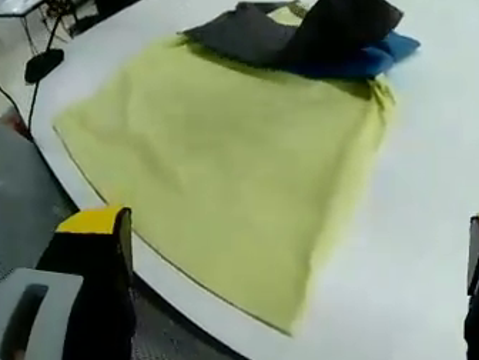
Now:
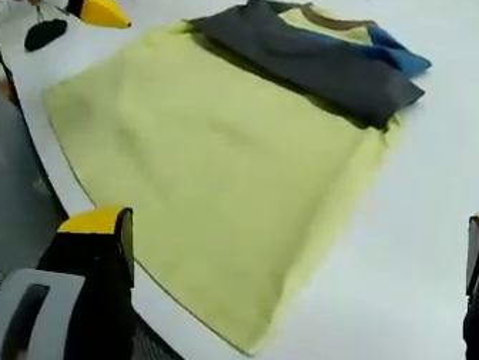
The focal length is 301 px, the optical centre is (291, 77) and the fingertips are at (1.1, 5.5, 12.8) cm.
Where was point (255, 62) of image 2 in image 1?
[251, 63]
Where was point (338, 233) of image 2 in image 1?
[351, 210]
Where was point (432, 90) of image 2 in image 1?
[424, 67]
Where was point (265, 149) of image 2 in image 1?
[273, 142]
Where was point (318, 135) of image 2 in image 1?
[320, 121]
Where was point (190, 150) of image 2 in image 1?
[203, 153]
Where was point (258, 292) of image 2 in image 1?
[287, 274]
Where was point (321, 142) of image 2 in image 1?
[323, 127]
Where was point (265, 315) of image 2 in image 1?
[298, 296]
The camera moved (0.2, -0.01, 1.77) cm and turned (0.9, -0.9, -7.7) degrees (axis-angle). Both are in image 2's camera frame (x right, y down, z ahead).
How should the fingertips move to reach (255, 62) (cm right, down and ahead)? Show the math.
Match in image 1: (251, 63)
Lens distortion: small
With the camera's turn undone = (251, 63) rotated by (-0.9, 0.9, 7.7) degrees = (258, 63)
Disparity in x = 258 − 255 = 3 px, too small to triangulate
Depth ≈ 35.6 cm
Right of the camera = (x − centre x) × depth / focal length = (255 − 291) × 35.6 / 301 = -4.3 cm
Down from the camera = (y − centre y) × depth / focal length = (62 − 77) × 35.6 / 301 = -1.8 cm
From the fingertips = (right, down, depth) − fingertips = (-4.3, -1.8, 35.6) − (1.1, 5.5, 12.8) = (-5.4, -7.3, 22.8) cm
Between the fingers? no
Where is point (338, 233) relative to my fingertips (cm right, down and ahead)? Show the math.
Match in image 1: (351, 210)
Lens distortion: too large to triangulate
Depth ≈ 18.4 cm
Right of the camera ≈ 3.2 cm
Down from the camera ≈ 10.7 cm
From the fingertips = (right, down, depth) − fingertips = (3.2, 10.7, 18.4) − (1.1, 5.5, 12.8) = (2.1, 5.2, 5.6) cm
Between the fingers? no
